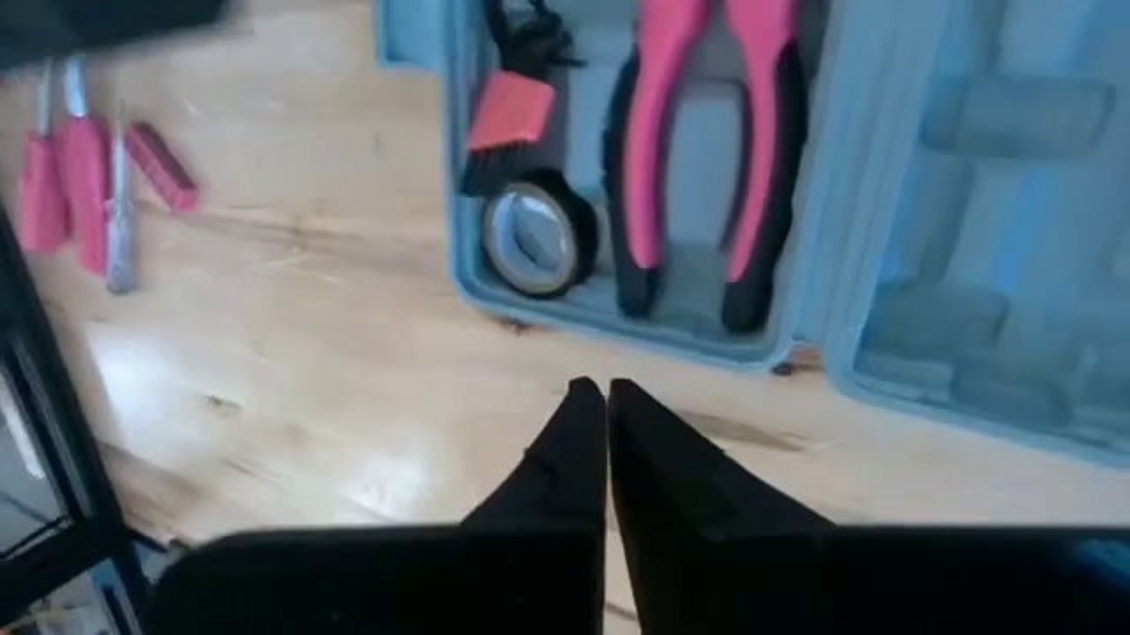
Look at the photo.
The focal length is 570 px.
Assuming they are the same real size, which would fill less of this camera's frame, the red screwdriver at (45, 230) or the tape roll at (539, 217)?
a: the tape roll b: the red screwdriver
b
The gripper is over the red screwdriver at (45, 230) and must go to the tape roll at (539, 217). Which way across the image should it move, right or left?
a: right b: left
a
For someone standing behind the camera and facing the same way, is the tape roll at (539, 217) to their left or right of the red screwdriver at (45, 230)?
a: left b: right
b
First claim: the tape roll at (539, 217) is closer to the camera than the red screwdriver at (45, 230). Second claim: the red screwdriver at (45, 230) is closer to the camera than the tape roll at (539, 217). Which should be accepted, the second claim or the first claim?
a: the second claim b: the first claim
b
